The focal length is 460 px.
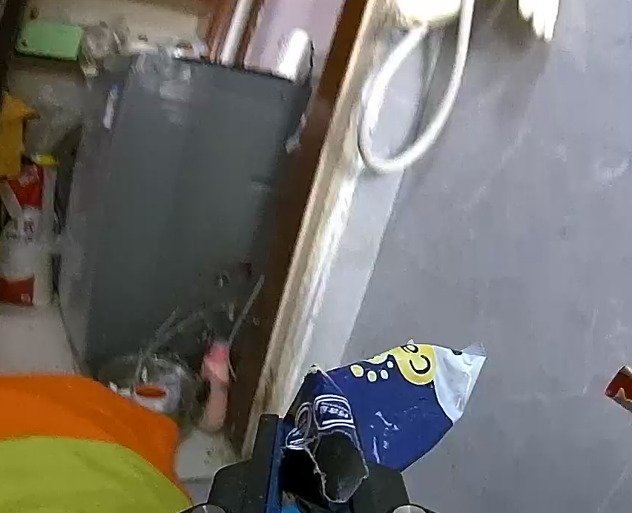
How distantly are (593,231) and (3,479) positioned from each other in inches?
26.86

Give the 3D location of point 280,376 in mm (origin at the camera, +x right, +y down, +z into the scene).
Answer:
(-74, 246, 914)

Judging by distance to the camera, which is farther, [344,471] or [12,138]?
[12,138]

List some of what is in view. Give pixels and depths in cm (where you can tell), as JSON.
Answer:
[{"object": "crumpled blue snack wrapper", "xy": [390, 406]}, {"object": "dark grey cabinet", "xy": [182, 206], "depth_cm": 106.3}]

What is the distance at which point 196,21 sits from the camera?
1793mm

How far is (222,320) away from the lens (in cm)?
112.0

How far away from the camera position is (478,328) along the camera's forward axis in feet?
2.252

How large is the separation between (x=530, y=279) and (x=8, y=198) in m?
1.485

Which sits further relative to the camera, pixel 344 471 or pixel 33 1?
pixel 33 1

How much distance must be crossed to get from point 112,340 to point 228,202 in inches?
17.96

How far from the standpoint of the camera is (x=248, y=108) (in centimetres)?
107.5

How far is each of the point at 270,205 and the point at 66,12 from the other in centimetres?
126.4

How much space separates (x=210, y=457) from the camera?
37.74 inches

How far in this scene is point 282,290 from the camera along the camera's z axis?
0.900 meters

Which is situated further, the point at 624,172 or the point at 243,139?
the point at 243,139

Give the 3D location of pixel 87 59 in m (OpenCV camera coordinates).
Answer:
(-0.841, -0.766, 1.443)

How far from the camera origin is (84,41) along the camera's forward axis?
1.423 metres

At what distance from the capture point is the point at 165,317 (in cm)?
110.9
